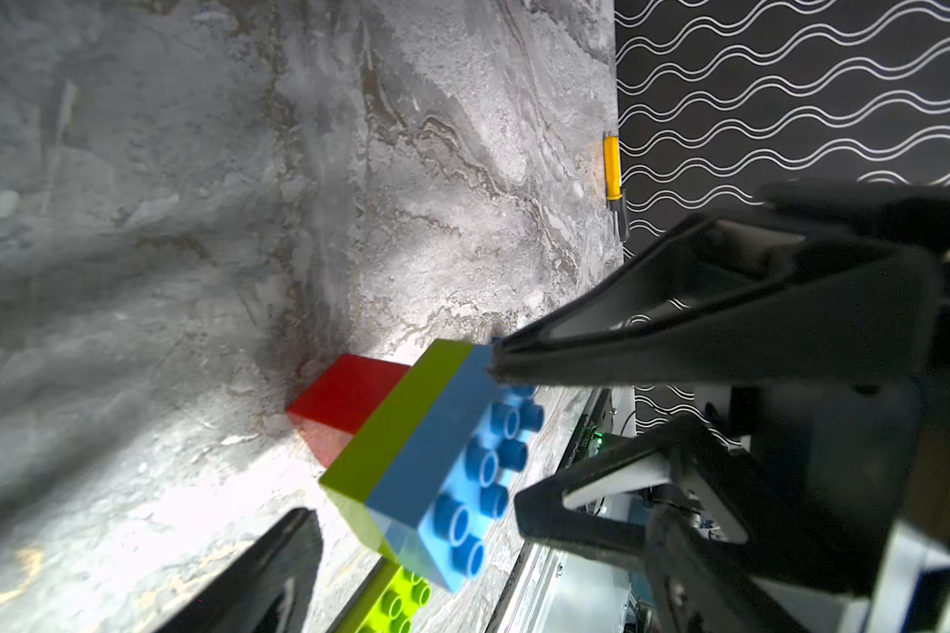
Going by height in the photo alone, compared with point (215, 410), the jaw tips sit lower.
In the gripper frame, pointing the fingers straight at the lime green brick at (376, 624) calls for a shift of 4.9 cm left and 11.0 cm down.
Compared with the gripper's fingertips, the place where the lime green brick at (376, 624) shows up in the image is lower.
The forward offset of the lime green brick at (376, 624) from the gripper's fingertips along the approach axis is 3.3 cm.
